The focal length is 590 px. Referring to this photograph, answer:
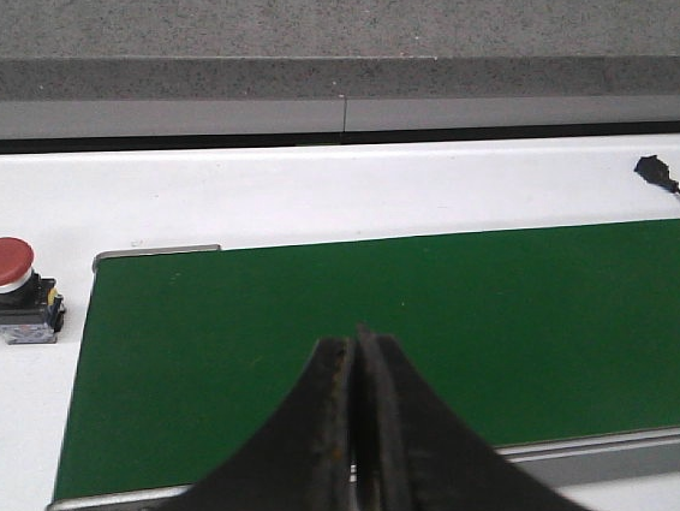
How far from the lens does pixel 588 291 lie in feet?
1.234

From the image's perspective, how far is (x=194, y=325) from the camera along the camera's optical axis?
1.151ft

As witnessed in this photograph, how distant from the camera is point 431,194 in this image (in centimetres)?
53.0

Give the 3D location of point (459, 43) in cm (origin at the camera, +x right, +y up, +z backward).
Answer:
(10.6, 18.8, -51.8)

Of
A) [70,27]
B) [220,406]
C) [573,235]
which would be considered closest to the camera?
[220,406]

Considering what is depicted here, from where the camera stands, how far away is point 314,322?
0.355 m

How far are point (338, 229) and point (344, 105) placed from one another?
0.416ft

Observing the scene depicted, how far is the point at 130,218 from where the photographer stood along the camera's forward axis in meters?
0.496

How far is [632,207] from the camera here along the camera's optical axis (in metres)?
0.529

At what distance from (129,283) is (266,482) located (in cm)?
32.5

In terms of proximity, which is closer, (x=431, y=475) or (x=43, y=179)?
(x=431, y=475)

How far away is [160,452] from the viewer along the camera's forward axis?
302 millimetres

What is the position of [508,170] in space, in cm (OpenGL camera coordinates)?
(16.1, 8.1, -55.6)

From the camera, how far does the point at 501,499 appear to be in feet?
0.212

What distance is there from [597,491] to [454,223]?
23.1 cm

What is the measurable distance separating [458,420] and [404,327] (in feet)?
0.889

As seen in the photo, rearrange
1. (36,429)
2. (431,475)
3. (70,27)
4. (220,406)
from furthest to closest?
(70,27) → (36,429) → (220,406) → (431,475)

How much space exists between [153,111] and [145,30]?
2.67 inches

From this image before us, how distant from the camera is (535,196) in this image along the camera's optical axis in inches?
20.98

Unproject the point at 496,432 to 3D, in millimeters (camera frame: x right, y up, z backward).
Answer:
(83, -93, -313)

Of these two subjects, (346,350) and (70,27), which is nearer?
(346,350)

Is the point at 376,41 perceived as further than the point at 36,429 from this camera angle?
Yes

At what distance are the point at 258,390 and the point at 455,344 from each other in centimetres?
11.7
